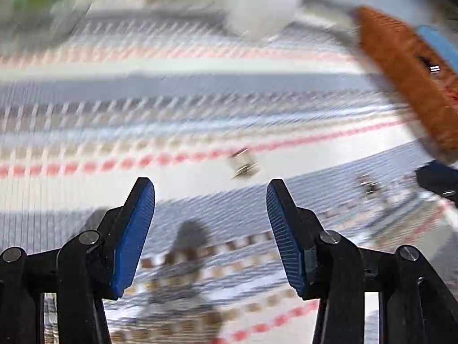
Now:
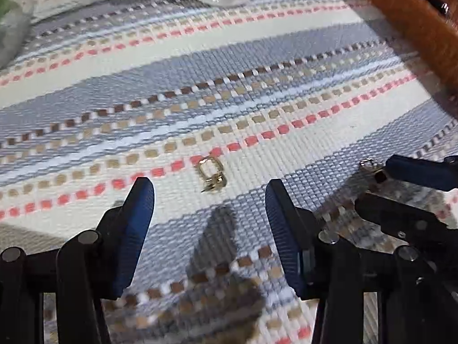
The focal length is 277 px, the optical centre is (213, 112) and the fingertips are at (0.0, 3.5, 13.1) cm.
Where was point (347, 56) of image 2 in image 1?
[347, 98]
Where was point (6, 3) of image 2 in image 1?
out of view
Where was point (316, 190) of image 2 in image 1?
[310, 194]
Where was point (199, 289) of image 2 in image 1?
[188, 265]
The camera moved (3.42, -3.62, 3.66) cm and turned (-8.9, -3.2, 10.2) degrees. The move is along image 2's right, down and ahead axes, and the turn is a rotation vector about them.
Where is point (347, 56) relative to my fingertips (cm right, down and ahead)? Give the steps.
Match in image 1: (347, 98)
Lens distortion: significant, but it mostly cancels in the depth
Without the rotation = (347, 98) rotated by (8.9, 3.2, -10.2) degrees = (362, 27)
Disparity in y = 27 - 56 = -29 px
Pixels from centre = 27 - 112 = -85 px
Depth = (focal length · move down - pixels from centre · move ahead) / disparity = (277 · (-3.62) - (-85) · 3.66) / (-29) = (-1002.74 - (-311.1)) / (-29) = -691.64 / (-29) = 23.8 cm
Right of the camera ≈ 12.7 cm
Down from the camera ≈ -5.3 cm
From the fingertips = (right, down, depth) - fingertips = (12.7, -5.3, 23.8) - (0.0, 3.5, 13.1) = (12.7, -8.8, 10.7) cm
Between the fingers? no
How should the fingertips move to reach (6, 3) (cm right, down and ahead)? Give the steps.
Match in image 1: out of view, so can't triangulate
Depth by eye ≈ 19.9 cm
Right of the camera ≈ -20.3 cm
Down from the camera ≈ -10.7 cm
From the fingertips = (right, down, depth) - fingertips = (-20.3, -10.7, 19.9) - (0.0, 3.5, 13.1) = (-20.3, -14.2, 6.8) cm
Between the fingers? no
